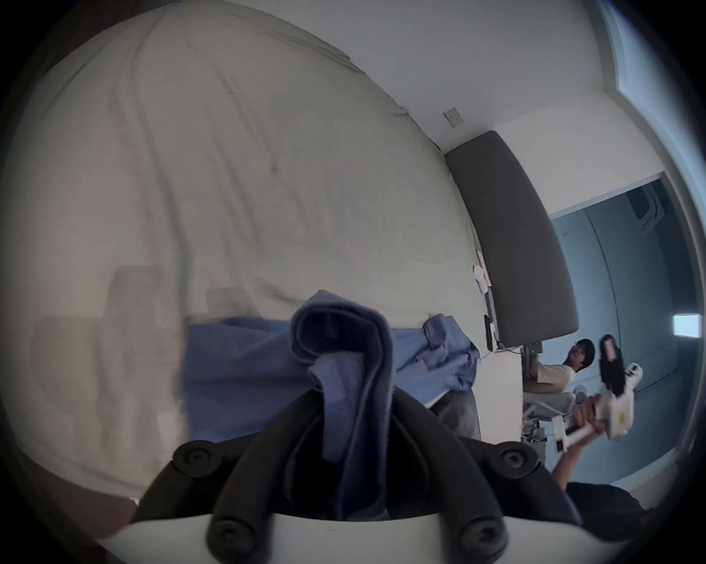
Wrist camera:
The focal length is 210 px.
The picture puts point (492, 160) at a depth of 43.2 inches.
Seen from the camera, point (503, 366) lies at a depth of 39.5 inches.
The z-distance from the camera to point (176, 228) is 5.2 inches.
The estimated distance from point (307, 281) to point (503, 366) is 52.9 inches.
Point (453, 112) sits 40.7 inches from the camera.
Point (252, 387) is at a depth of 5.4 inches.
